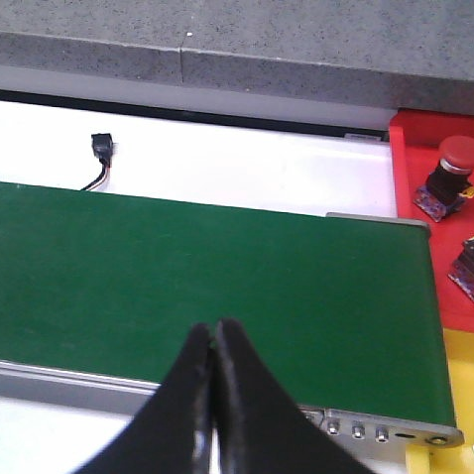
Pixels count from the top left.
From the jaws, how far left or right is the red button at (465, 153) in inches? Say it as you would aloud.
Answer:
Eight inches right.
How far does the TCP still need to travel forward to reach the level of the red button at (465, 153) in inches? Say it as you would aloud.
Answer:
Twelve inches.
